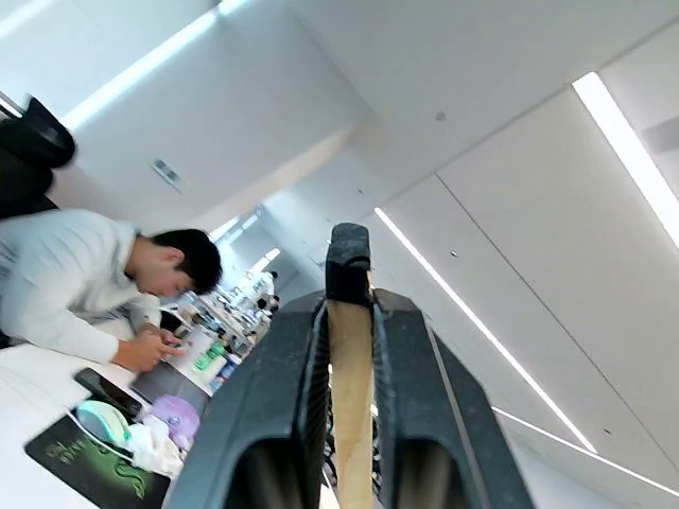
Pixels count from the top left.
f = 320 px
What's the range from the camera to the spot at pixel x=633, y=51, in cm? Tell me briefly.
Estimated at 127.8 centimetres.
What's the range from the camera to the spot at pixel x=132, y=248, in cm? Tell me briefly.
Estimated at 101.2 centimetres.
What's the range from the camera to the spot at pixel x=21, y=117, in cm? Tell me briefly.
Estimated at 93.5 centimetres.
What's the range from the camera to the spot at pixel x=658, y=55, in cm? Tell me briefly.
Estimated at 122.4 centimetres.
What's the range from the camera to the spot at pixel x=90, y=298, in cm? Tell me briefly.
Estimated at 97.6 centimetres.
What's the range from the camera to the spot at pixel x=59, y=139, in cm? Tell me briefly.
Estimated at 110.5 centimetres.
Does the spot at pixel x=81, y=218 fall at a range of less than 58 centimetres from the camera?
nope
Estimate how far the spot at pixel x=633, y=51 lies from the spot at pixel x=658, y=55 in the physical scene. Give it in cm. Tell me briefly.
9.2 centimetres
